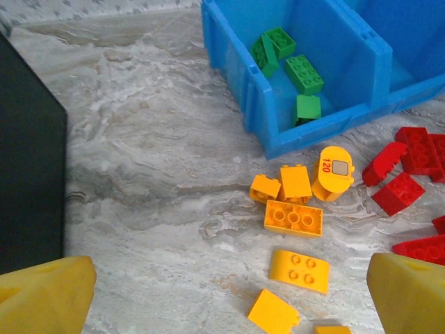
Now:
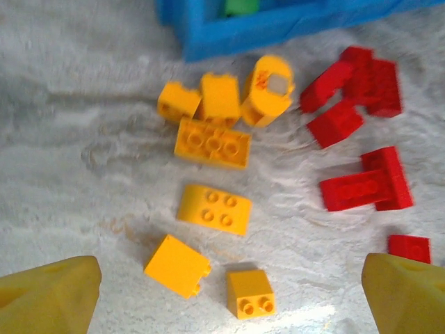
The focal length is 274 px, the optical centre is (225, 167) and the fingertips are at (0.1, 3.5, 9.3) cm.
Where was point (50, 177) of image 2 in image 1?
[179, 246]
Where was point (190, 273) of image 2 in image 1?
[283, 321]
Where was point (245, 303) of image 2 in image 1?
out of view
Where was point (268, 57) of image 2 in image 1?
[329, 147]
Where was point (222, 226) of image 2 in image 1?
[306, 284]
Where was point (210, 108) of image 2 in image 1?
[288, 191]
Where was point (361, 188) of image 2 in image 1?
[435, 251]
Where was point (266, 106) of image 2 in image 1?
[332, 185]
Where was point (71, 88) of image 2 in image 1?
[191, 184]
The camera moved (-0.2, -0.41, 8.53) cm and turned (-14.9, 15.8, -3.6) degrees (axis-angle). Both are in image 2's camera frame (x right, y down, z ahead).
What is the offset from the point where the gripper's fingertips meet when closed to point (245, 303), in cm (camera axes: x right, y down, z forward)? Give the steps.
Match in image 1: out of view, so can't triangulate
Estimated depth ~ 20.6 cm
Right of the camera = (x - centre x) * depth / focal length = (245 - 225) * 20.6 / 274 = 1.5 cm
Down from the camera = (y - centre y) * depth / focal length = (303 - 167) * 20.6 / 274 = 10.2 cm
Offset = (right, down, depth) - fingertips = (1.5, 10.2, 20.6) - (0.1, 3.5, 9.3) = (1.4, 6.7, 11.3) cm
Between the fingers? no
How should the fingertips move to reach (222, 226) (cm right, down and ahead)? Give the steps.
Match in image 1: (306, 284)
Lens distortion: small
Without the rotation = (306, 284) rotated by (14.9, -15.8, 3.6) degrees = (221, 206)
Parallax in y = 206 - 226 = -20 px
Pixels from centre = 206 - 167 = 39 px
Depth = (focal length * move down - pixels from centre * move ahead) / parallax = (274 * (-0.41) - 39 * 8.53) / (-20) = (-112.34 - 332.67) / (-20) = -445.01 / (-20) = 22.3 cm
Right of the camera = (x - centre x) * depth / focal length = (222 - 225) * 22.3 / 274 = -0.2 cm
Down from the camera = (y - centre y) * depth / focal length = (226 - 167) * 22.3 / 274 = 4.8 cm
Offset = (right, down, depth) - fingertips = (-0.2, 4.8, 22.3) - (0.1, 3.5, 9.3) = (-0.3, 1.3, 13.0) cm
Between the fingers? no
